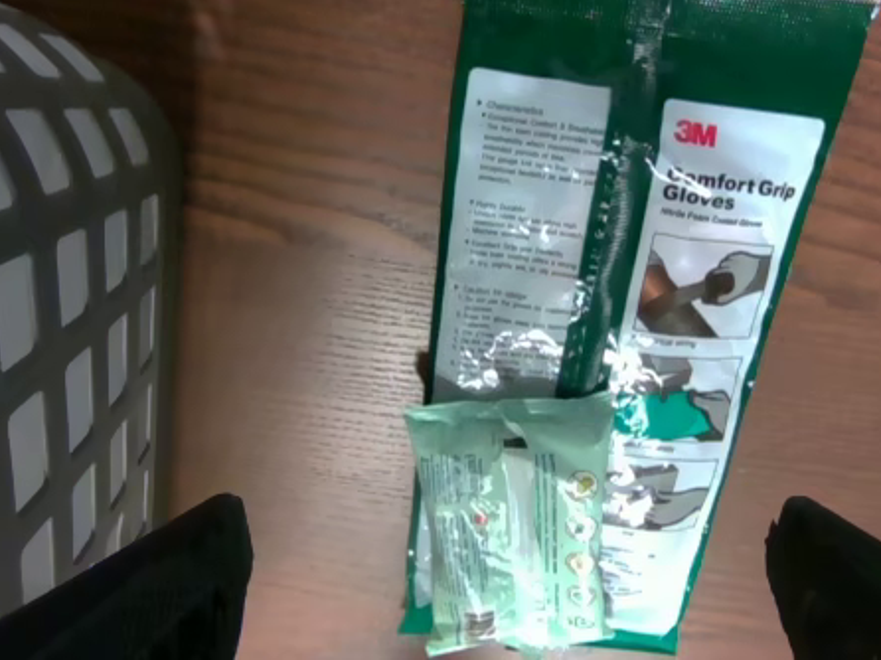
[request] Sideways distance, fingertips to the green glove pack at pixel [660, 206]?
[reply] 5.8cm right.
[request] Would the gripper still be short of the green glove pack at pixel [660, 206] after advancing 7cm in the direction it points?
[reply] Yes.
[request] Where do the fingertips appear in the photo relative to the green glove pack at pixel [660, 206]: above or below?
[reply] Below.
